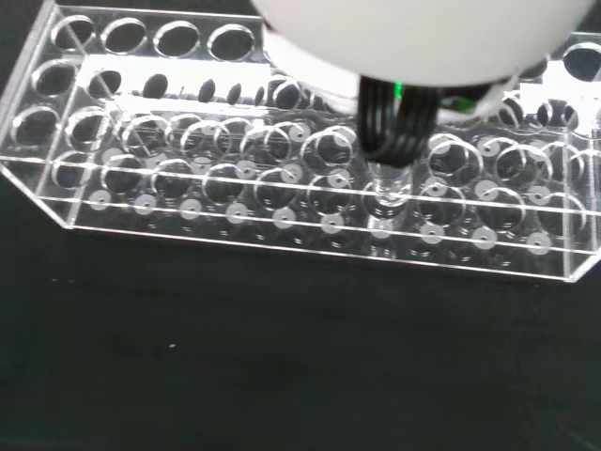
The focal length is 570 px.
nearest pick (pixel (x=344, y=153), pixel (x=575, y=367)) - pixel (x=575, y=367)
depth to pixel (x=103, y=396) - 10.1 in
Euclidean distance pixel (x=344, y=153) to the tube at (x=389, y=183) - 1.1 in
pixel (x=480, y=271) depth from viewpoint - 10.5 in
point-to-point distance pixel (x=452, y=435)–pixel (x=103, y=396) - 6.0 in
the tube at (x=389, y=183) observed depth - 11.1 in
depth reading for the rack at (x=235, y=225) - 11.2 in
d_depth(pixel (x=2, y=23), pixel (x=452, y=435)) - 4.3 in
